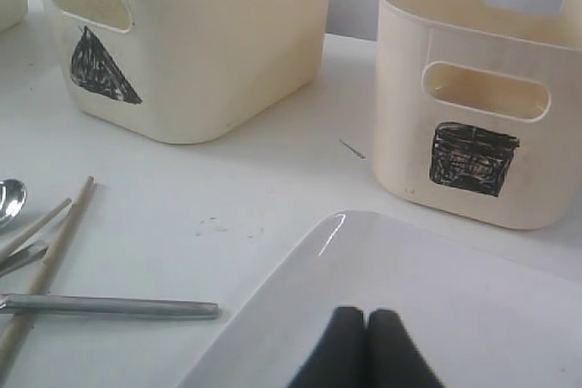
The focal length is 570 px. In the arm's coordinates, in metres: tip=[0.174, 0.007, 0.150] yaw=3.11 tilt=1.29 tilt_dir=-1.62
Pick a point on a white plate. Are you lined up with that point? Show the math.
White plate: at (529, 345)
Going straight down, the gripper lands: below the image
Gap right in the image: about 0.109 m
Gap up in the image: about 0.137 m
Image right, in the arm's axes = (cos(yaw), sin(yaw)) = (cos(3.11), sin(3.11)) = (-1.000, 0.032)
Image up, in the arm's axes = (-sin(yaw), cos(yaw)) = (-0.032, -1.000)
Move = gap right * image right + gap up * image up = 0.109 * (-1.000, 0.032) + 0.137 * (-0.032, -1.000) = (-0.113, -0.134) m
Goal = tip + move = (0.174, 0.007) + (-0.113, -0.134) = (0.061, -0.127) m
Length of the move = sqrt((-0.113)^2 + (-0.134)^2) = 0.175 m
Lined up (within 0.02 m)? 0.175 >= 0.02, so no
